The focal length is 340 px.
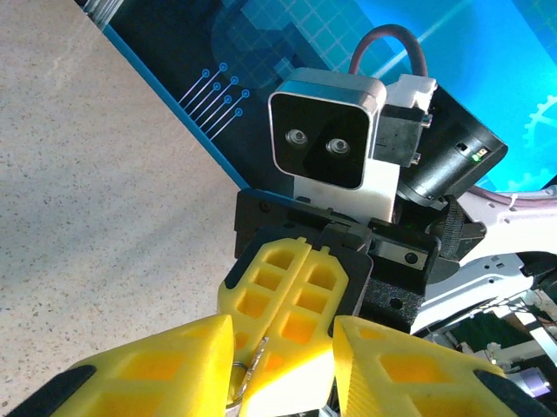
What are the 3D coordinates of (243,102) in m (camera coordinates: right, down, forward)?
(-0.078, -0.235, 0.748)

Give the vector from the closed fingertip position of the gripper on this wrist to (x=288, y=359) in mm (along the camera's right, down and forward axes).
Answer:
(2, 15, 16)

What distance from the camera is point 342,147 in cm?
13.8

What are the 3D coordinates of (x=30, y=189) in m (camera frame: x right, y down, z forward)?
(-0.267, -0.020, 0.360)

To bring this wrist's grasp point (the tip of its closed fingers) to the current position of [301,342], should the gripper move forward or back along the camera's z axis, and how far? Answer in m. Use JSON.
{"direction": "forward", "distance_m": 0.026}

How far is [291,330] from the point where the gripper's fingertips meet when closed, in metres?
0.030

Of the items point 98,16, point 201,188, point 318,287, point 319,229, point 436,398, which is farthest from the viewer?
point 98,16

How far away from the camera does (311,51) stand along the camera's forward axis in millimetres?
683

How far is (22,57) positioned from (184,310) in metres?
0.420

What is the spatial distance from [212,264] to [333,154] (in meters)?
0.409

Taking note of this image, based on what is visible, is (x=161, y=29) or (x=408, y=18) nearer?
(x=408, y=18)

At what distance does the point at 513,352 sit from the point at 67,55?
5.097 feet

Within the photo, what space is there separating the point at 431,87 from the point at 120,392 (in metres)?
0.148

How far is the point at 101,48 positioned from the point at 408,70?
0.588 metres

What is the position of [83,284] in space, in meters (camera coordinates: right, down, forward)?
(-0.199, 0.078, 0.343)

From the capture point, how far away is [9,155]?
364mm

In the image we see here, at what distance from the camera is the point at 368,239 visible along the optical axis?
0.495 feet

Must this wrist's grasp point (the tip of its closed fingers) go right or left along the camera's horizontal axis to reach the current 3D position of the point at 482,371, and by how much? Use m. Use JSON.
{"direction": "right", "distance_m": 0.037}

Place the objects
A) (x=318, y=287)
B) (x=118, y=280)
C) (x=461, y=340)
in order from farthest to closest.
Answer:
(x=461, y=340), (x=118, y=280), (x=318, y=287)

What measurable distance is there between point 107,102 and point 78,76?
5.8cm

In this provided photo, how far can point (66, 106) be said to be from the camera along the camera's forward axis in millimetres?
479

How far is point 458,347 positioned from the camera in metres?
1.278

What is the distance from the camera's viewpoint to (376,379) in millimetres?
61

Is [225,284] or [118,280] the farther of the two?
[118,280]

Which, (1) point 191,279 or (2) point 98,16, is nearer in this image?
(1) point 191,279

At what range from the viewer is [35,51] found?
0.499 m

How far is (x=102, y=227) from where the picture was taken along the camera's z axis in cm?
40.2
